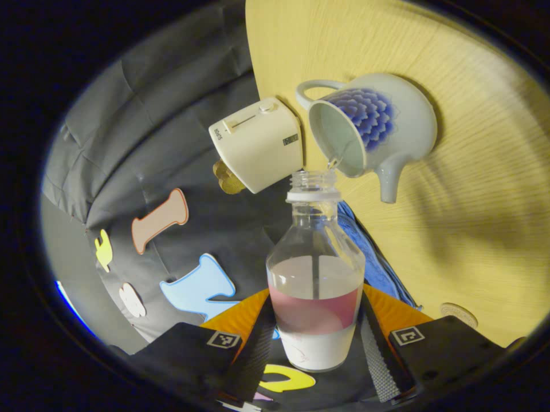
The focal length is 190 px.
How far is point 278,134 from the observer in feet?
1.014

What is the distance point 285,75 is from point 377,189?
25.3cm

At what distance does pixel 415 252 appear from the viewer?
208mm

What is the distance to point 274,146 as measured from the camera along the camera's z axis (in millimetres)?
331

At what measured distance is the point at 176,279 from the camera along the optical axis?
0.520 meters

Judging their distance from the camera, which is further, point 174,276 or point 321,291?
point 174,276

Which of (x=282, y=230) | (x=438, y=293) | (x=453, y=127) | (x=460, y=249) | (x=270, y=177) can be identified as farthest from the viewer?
(x=282, y=230)

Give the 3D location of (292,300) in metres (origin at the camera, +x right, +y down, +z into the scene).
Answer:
(0.007, 0.057, 0.086)

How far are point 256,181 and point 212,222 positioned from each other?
228mm

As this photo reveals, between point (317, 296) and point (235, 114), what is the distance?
1.140 feet

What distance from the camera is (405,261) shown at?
24.8 cm

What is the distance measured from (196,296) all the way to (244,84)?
2.505ft

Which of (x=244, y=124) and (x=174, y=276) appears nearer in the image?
(x=244, y=124)

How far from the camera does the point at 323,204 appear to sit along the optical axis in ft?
0.307

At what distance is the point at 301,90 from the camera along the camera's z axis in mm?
131

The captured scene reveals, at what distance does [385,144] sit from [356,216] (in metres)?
0.303

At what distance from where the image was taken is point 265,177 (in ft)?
1.424

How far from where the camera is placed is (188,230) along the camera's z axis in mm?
550

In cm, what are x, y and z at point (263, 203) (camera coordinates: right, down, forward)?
(-3.5, -0.9, 54.2)

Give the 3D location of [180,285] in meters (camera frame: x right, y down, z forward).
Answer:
(-0.342, 0.301, 0.514)

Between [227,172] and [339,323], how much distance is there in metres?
0.392

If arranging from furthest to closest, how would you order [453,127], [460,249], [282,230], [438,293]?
[282,230] > [438,293] > [460,249] > [453,127]
